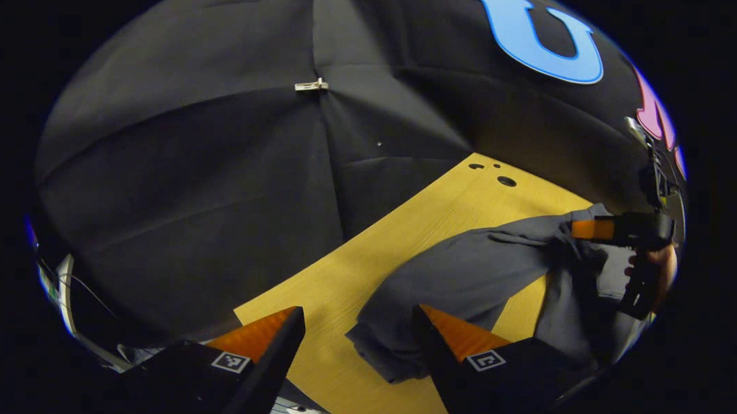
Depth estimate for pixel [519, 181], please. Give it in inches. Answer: 18.4 in.
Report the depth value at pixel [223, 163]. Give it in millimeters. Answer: The depth is 425 mm.
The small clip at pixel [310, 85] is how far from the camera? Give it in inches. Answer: It's roughly 19.1 in from the lens.
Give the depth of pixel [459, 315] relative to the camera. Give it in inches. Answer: The depth is 7.7 in.
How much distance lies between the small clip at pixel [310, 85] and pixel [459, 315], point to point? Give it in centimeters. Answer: Best guess: 62.3 cm.
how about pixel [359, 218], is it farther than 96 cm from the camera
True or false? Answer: false
